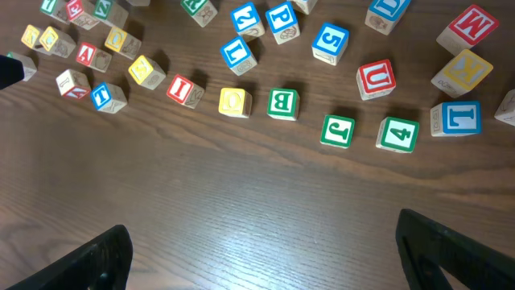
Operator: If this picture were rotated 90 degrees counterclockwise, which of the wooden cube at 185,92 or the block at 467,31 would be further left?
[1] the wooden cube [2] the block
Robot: [2]
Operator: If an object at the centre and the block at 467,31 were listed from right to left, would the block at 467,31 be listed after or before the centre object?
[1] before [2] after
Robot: [1]
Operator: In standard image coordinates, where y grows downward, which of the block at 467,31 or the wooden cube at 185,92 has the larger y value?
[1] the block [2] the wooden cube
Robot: [2]
